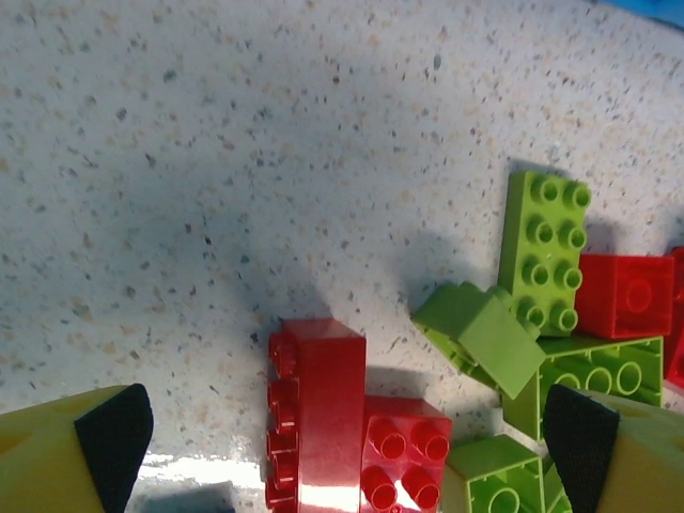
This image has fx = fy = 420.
Along the viewing direction, how far away is the red brick @ x=317, y=413?
0.118 m.
need distance the surface at x=669, y=377 to the red brick @ x=317, y=413
0.157 m.
Depth to the surface at x=221, y=402, please.
0.136 m.
Which is nearer to us in this shot, the surface at x=338, y=339 or the surface at x=478, y=397?
The surface at x=338, y=339.
The surface at x=173, y=354 — depth?
0.131 m.
Please estimate how far the surface at x=221, y=402 lies from the surface at x=338, y=339.
0.049 m.
How far is the surface at x=652, y=464 from the surface at x=546, y=388?
0.098 m.
What distance separates the surface at x=546, y=388 from the camera?
0.154 m.
